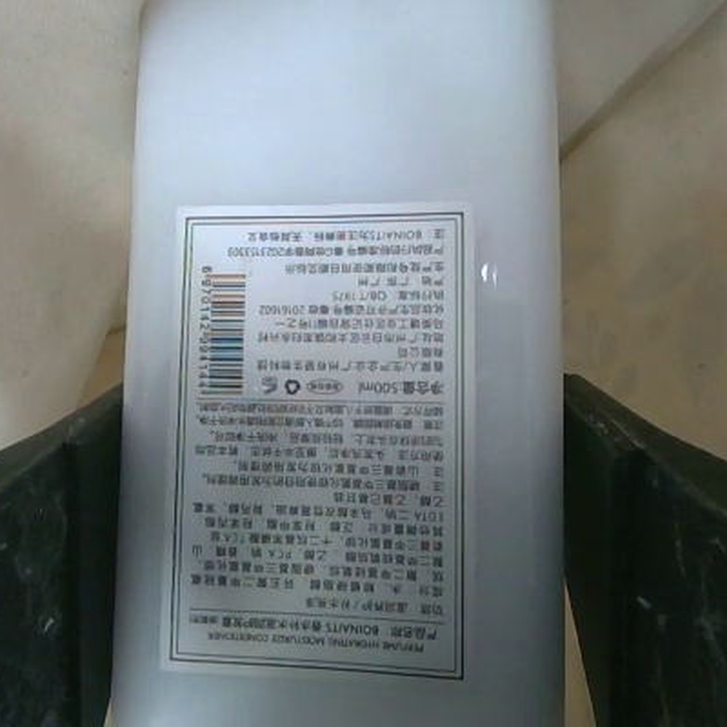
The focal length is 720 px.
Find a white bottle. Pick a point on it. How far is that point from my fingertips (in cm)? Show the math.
Where the fingertips would meet: at (352, 382), depth ~ 14.9 cm
White bottle: at (346, 128), depth ~ 11.1 cm
Forward = object depth - fingertip depth = 11.1 - 14.9 = -3.8 cm
Right of the fingertips ~ 0.1 cm
Down from the fingertips ~ -4.4 cm
Straight-line distance = sqrt(forward**2 + right**2 + down**2) = sqrt((-3.8)**2 + 0.1**2 + (-4.4)**2) = 5.8 cm
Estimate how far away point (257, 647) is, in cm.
10.2
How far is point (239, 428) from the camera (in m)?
0.107
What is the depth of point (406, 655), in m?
0.100
